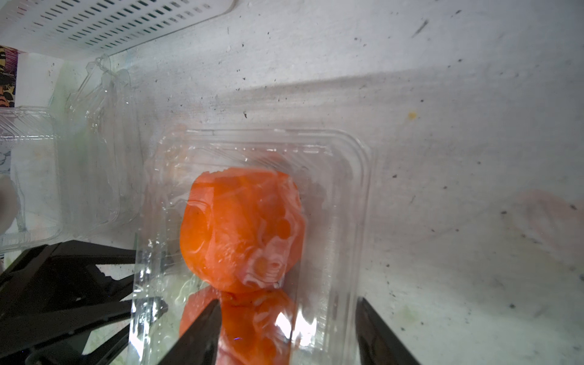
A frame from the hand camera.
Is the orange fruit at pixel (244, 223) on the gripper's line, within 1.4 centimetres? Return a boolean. false
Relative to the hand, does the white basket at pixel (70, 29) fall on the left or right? Left, no doubt.
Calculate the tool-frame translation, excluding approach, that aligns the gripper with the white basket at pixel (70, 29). You'd move 23.0 centimetres left and 13.3 centimetres up.
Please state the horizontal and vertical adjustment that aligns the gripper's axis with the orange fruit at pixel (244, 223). It's 2.5 centimetres left and 2.0 centimetres up.
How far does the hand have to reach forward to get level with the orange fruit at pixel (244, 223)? The orange fruit at pixel (244, 223): 3.3 centimetres.
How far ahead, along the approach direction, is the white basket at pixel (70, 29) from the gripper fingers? Roughly 19.9 centimetres.
